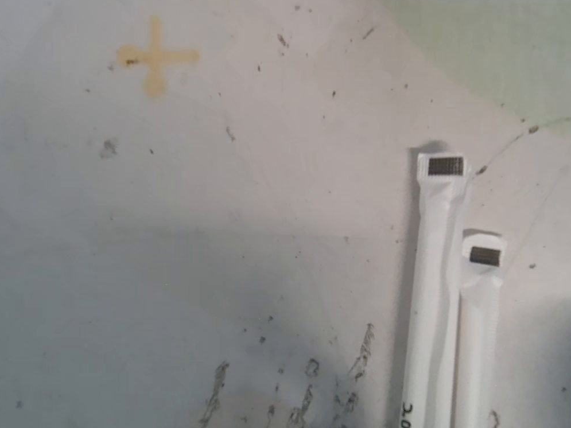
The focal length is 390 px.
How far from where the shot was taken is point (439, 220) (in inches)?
4.58

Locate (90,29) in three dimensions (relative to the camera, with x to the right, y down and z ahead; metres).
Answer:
(-0.057, -0.051, 0.135)

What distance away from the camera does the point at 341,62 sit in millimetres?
128

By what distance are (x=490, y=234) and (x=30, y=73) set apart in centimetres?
14.7

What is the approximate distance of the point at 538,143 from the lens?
0.120m

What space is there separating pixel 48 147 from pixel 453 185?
0.123 meters

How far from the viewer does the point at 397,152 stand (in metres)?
0.121

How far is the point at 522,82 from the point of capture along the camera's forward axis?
0.124 meters

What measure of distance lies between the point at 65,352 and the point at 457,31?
0.152 m

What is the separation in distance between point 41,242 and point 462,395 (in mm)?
132

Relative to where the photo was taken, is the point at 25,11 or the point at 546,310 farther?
the point at 25,11

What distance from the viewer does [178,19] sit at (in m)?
0.134

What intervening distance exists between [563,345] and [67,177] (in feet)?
0.523

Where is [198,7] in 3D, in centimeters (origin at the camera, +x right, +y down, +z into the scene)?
(-2.6, -5.9, 13.5)

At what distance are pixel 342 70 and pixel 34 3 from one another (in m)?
0.095

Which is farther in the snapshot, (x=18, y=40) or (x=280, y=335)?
(x=18, y=40)

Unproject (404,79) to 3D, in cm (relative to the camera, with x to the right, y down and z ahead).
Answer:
(3.9, -4.0, 12.6)

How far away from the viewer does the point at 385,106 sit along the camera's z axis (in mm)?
125

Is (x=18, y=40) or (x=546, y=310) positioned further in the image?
(x=18, y=40)

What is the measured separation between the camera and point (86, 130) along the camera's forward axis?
0.129 m

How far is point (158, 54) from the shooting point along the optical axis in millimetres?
133
